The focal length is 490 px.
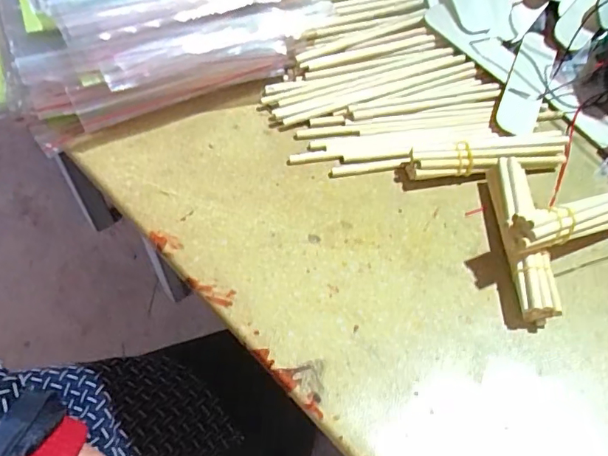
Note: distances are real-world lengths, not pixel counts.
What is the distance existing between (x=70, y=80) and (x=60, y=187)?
0.970 m

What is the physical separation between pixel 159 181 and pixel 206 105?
0.069 meters

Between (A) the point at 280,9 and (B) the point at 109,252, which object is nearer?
(A) the point at 280,9

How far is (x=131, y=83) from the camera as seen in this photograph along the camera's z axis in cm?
29.6

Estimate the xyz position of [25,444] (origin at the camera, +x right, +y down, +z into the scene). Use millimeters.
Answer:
(-160, 124, 285)

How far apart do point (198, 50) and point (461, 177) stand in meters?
0.181

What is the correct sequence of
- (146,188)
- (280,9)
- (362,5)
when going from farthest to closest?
1. (362,5)
2. (280,9)
3. (146,188)

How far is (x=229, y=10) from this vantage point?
310mm

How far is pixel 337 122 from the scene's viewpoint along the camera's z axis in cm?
33.6

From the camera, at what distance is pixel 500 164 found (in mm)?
297

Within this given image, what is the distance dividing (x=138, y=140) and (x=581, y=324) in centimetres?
28.1

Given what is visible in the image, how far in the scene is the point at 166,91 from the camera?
312 mm

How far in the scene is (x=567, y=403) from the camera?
0.740 ft

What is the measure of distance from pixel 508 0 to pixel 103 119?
0.307 m

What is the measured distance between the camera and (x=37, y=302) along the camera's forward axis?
3.450 feet

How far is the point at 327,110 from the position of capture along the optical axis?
0.337 meters

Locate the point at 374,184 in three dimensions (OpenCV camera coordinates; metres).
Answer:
(0.044, -0.027, 0.306)

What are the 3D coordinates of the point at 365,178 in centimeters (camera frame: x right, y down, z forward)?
(3.9, -3.1, 30.8)

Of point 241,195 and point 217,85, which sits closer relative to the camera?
point 241,195

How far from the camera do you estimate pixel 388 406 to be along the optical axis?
22.3 centimetres

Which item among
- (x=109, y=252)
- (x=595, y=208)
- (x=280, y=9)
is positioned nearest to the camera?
(x=595, y=208)

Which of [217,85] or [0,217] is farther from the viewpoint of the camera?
[0,217]

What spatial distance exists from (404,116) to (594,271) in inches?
6.05
